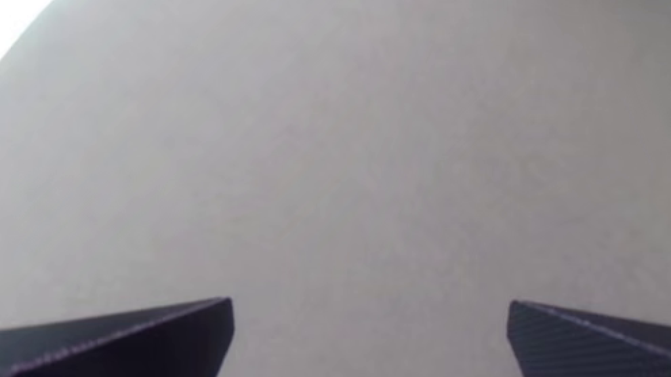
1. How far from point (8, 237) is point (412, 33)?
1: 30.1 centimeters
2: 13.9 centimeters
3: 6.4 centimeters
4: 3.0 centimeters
1
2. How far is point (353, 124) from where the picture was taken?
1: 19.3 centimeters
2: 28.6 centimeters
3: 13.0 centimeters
2
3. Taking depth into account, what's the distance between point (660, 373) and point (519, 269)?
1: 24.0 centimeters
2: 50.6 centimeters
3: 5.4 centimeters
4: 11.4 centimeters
1
